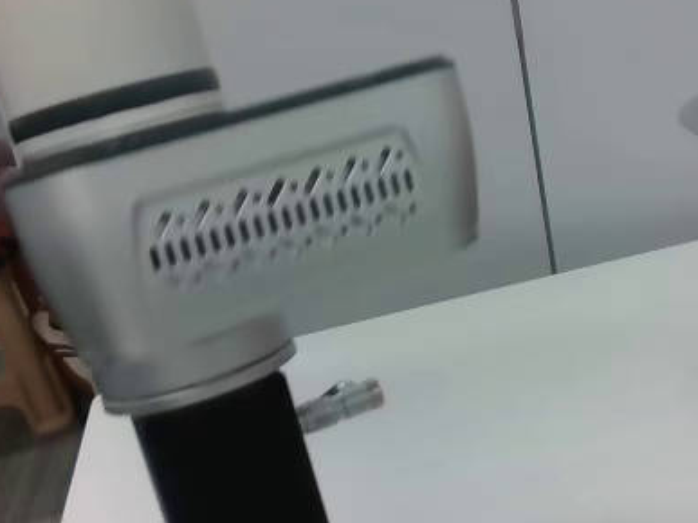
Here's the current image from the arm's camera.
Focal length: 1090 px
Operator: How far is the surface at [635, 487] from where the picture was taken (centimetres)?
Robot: Roughly 52.5 cm from the viewpoint.
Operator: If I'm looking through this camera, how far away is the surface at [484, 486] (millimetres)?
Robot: About 554 mm.
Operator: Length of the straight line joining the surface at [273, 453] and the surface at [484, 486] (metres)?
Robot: approx 0.267 m
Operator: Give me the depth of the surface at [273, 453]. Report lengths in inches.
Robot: About 12.2 in from the camera.
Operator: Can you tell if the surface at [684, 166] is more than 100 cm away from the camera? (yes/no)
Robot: no
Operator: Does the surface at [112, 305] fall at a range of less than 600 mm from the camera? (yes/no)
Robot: yes
